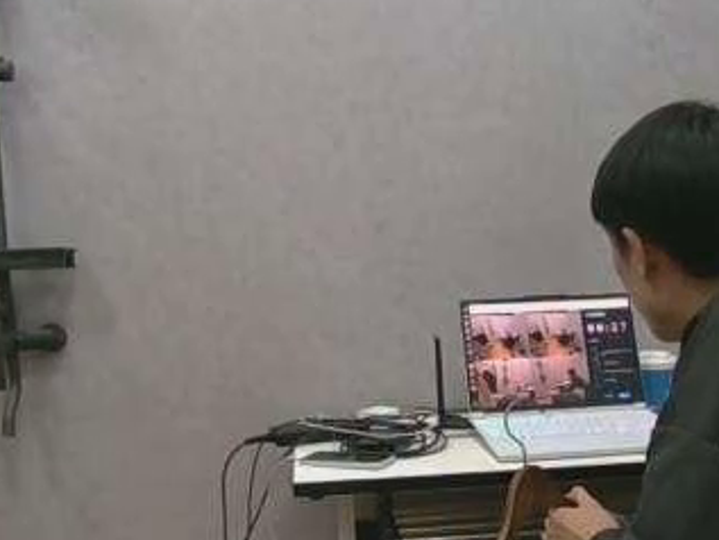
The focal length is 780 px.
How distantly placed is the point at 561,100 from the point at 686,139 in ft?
2.933

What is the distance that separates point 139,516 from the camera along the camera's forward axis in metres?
1.600

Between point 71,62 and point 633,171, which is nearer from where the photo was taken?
point 633,171

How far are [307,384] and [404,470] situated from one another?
43.4cm

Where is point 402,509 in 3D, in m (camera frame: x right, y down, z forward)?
(0.073, 0.395, 1.256)

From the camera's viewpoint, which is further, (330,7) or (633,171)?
(330,7)

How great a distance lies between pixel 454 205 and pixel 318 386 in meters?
0.469

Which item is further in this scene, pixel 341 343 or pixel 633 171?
pixel 341 343

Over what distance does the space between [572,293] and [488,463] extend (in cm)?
44.6

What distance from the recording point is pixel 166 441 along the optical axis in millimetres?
1604

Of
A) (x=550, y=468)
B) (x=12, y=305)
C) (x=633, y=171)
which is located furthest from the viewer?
(x=12, y=305)

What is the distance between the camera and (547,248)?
1.653m

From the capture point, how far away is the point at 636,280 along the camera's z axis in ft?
2.814

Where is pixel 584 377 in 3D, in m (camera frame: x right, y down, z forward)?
(0.435, 0.209, 1.477)

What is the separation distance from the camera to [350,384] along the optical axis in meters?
1.627

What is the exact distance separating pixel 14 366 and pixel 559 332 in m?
1.061

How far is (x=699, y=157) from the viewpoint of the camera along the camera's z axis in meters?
0.780

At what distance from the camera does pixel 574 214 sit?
165.5 cm

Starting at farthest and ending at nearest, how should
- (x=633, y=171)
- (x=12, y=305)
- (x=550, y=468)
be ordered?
(x=12, y=305), (x=550, y=468), (x=633, y=171)

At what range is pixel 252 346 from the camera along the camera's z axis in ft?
5.296

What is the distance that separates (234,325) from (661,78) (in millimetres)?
1032

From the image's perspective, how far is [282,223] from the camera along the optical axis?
1618 mm

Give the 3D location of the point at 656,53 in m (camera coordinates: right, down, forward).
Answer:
(0.628, -0.452, 1.670)
